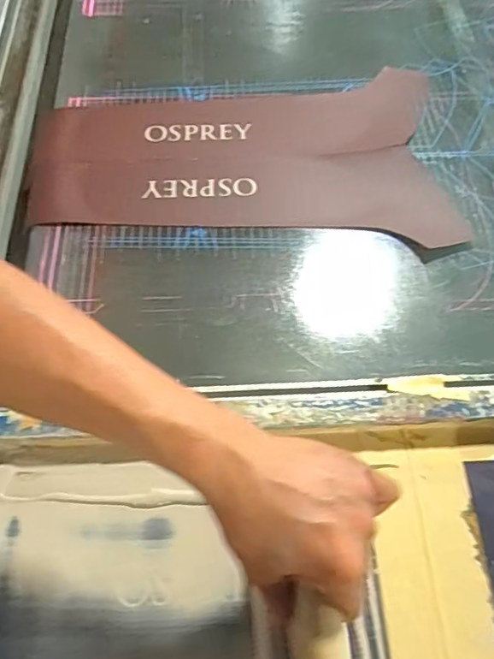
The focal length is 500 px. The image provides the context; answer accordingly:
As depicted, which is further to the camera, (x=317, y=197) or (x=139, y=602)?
(x=317, y=197)

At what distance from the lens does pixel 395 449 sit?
0.442 m

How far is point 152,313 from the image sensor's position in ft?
1.662

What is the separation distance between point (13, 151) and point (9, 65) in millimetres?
127

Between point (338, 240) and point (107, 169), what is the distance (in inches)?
10.96

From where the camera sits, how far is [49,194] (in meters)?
0.560

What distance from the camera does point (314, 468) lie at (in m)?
0.292

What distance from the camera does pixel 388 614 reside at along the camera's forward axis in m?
0.387

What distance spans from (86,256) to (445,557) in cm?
44.1

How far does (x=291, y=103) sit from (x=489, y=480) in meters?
0.506

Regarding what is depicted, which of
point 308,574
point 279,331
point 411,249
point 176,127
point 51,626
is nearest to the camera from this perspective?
point 308,574

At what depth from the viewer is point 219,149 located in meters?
0.616

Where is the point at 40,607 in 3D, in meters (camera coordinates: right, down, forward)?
(-0.157, 0.211, 0.384)

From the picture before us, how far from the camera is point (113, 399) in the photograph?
0.869ft

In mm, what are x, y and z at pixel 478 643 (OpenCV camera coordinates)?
(173, 234, 377)

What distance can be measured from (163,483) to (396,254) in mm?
334

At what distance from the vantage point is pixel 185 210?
56.3 centimetres

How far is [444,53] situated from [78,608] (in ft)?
2.676

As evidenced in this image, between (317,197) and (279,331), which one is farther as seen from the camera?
(317,197)

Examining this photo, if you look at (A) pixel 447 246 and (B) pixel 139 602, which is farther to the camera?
(A) pixel 447 246

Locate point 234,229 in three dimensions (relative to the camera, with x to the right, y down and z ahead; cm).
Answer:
(-1.4, -11.0, 55.4)

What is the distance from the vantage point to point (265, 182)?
0.584 meters

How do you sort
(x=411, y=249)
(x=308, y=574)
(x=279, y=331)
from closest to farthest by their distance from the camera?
1. (x=308, y=574)
2. (x=279, y=331)
3. (x=411, y=249)
